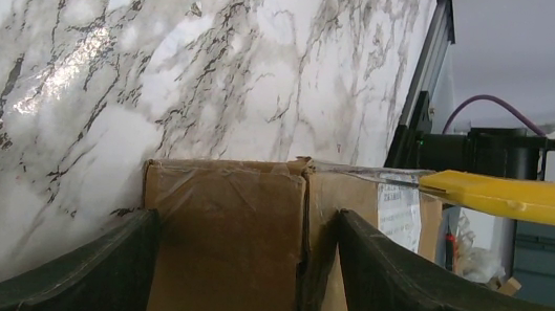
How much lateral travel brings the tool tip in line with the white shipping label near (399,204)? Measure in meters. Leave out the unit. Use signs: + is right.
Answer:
+0.074
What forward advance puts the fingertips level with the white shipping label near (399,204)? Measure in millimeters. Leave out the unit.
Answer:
35
